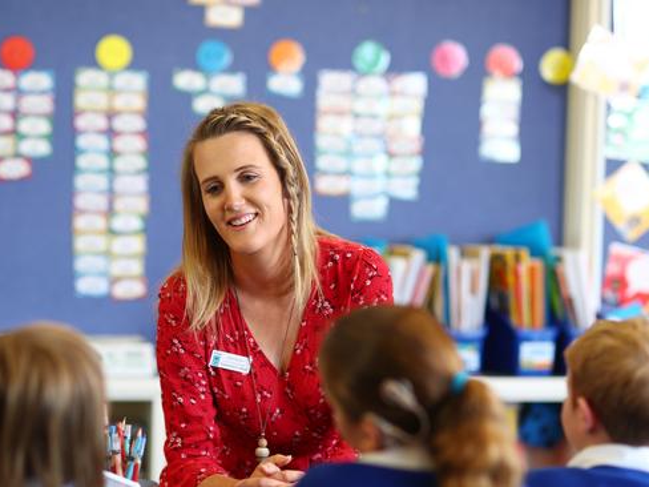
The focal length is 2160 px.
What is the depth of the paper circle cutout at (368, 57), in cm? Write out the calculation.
Opposite edges: (351, 57), (391, 57)
Real span ≈ 13.4 cm
Apparent span = 391 − 351 = 40 px
Depth = focal length × real span ÷ apparent span = 2160 × 13.4 ÷ 40 = 723.6 cm
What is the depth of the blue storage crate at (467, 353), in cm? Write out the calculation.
Opposite edges: (473, 331), (473, 374)
Real span ≈ 13.9 cm
Apparent span = 374 − 331 = 43 px
Depth = focal length × real span ÷ apparent span = 2160 × 13.9 ÷ 43 = 698.2 cm
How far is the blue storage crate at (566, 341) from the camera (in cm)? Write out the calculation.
Opposite edges: (574, 326), (553, 374)
Real span ≈ 16.8 cm
Apparent span = √((574 − 553)² + (374 − 326)²) = 52 px
Depth = focal length × real span ÷ apparent span = 2160 × 16.8 ÷ 52 = 697.8 cm
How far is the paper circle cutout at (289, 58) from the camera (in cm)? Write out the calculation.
Opposite edges: (268, 56), (305, 56)
Real span ≈ 12.4 cm
Apparent span = 305 − 268 = 37 px
Depth = focal length × real span ÷ apparent span = 2160 × 12.4 ÷ 37 = 723.9 cm
